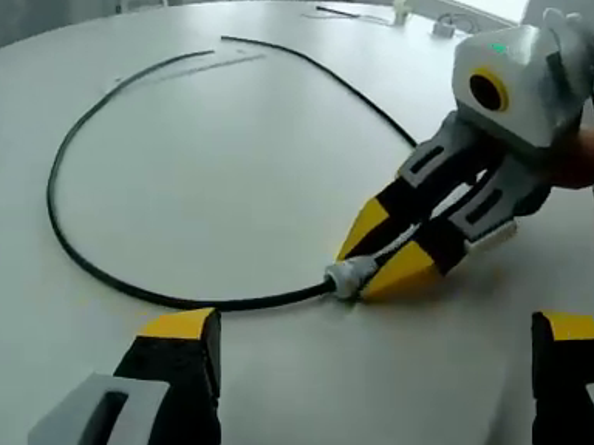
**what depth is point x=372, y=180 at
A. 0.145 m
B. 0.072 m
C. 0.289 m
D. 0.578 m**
C.

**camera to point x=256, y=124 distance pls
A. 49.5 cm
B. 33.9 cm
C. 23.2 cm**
B.

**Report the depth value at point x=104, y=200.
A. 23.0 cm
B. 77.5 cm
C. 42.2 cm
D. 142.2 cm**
A.

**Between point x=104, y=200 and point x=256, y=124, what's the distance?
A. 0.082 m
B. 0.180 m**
B.

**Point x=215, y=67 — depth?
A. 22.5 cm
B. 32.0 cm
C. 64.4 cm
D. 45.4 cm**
D.

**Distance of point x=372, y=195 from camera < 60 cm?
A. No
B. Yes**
B.

